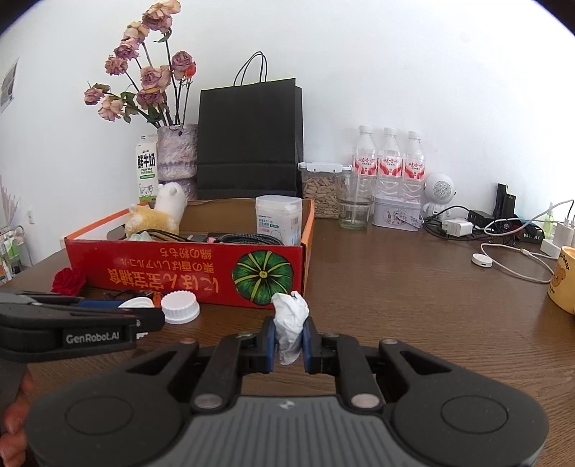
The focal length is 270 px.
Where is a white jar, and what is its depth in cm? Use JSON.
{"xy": [278, 213], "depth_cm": 36.5}
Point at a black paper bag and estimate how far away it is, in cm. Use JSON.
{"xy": [250, 127], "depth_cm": 55.4}
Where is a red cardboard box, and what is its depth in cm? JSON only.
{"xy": [222, 273], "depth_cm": 25.4}
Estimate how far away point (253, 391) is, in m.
0.172
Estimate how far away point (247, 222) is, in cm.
46.7
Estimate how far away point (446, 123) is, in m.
0.538
